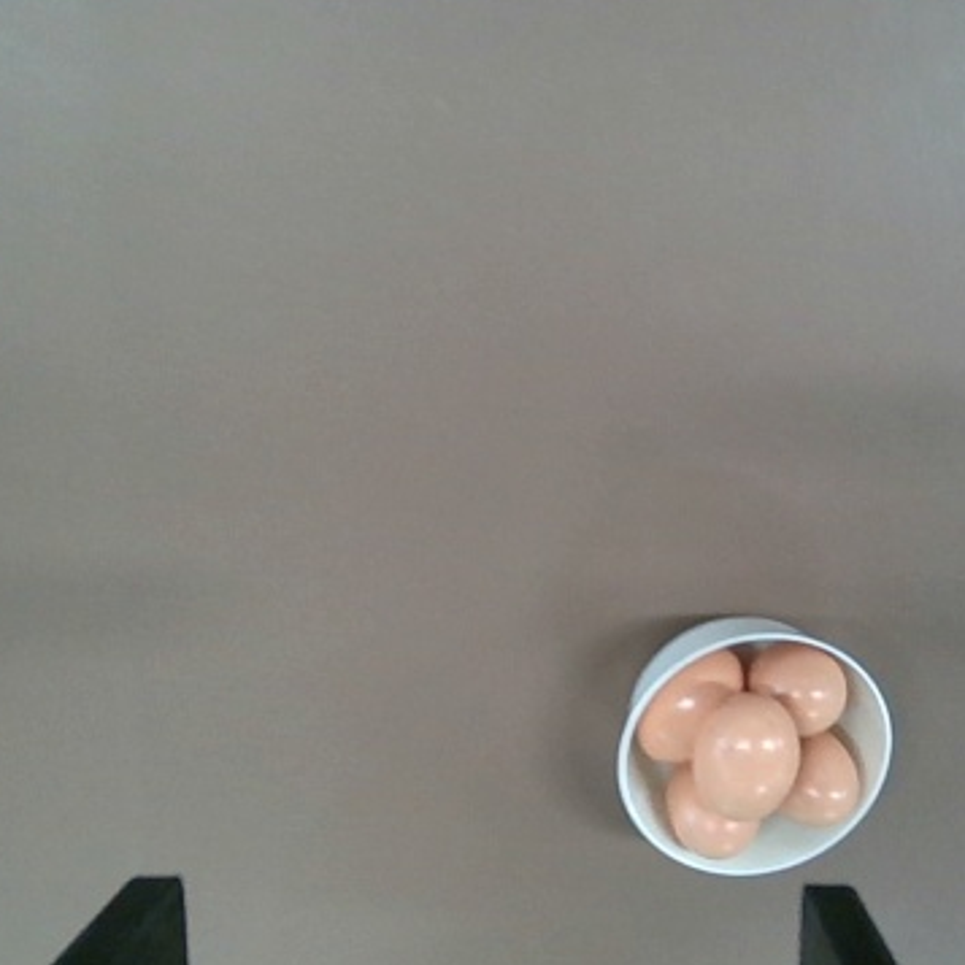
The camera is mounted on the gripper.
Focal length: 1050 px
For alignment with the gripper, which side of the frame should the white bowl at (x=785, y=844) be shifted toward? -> left
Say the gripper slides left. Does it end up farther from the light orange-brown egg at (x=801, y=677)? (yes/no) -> yes
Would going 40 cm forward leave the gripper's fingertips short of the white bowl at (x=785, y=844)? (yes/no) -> no
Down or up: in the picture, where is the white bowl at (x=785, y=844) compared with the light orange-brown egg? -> down
